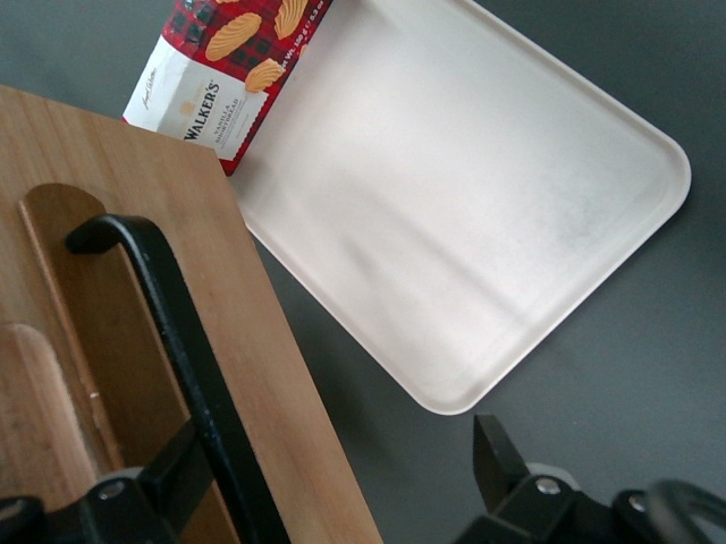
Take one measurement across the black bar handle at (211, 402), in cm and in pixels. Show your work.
True size ~ 10.9 cm
Endpoints: (100, 216), (279, 516)
Apparent size = sqrt((279 - 100)**2 + (516 - 216)**2) = 349 px
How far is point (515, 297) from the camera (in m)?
0.346
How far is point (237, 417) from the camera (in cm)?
13.2
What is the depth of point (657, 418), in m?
0.316
